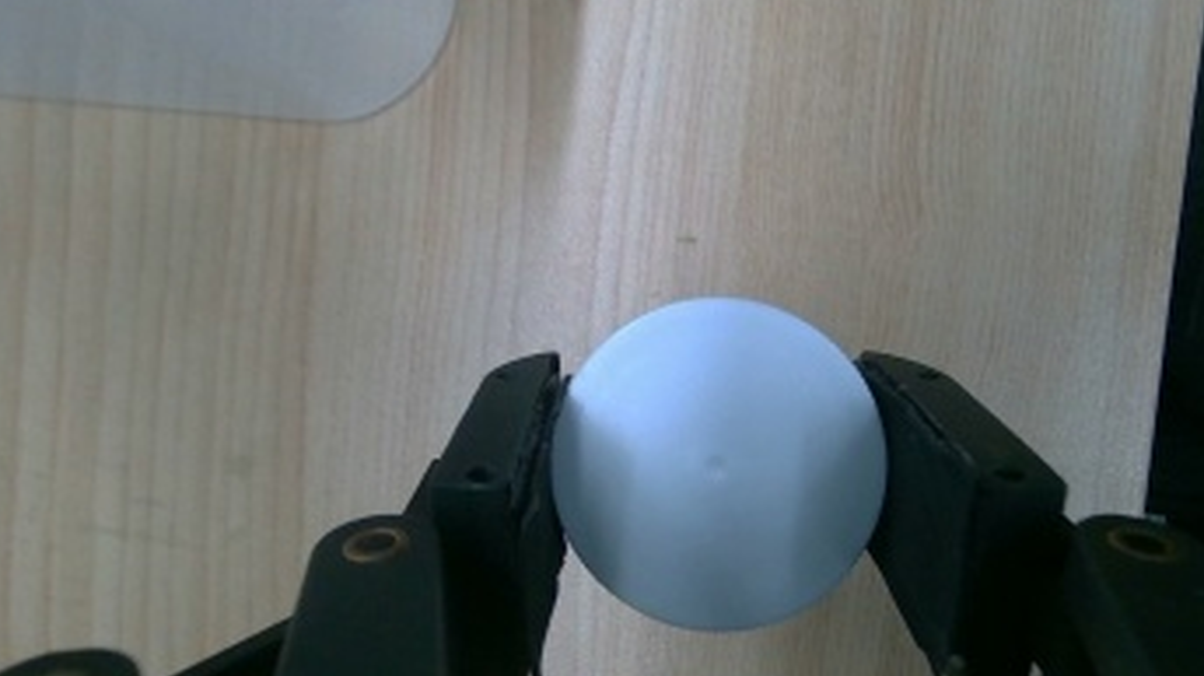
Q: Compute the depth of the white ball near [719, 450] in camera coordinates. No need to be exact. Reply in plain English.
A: The camera is 88 millimetres from the white ball near [719, 450].
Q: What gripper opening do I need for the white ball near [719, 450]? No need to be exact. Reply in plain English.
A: It measures about 39 millimetres.
